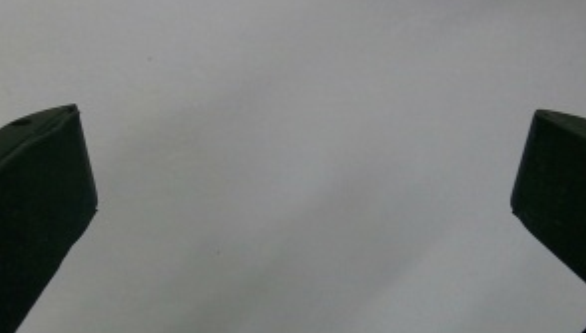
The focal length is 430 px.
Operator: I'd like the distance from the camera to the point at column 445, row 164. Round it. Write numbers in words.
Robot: nineteen centimetres
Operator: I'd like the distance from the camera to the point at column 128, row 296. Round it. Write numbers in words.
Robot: fifteen centimetres
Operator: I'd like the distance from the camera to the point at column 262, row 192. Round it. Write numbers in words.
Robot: eighteen centimetres
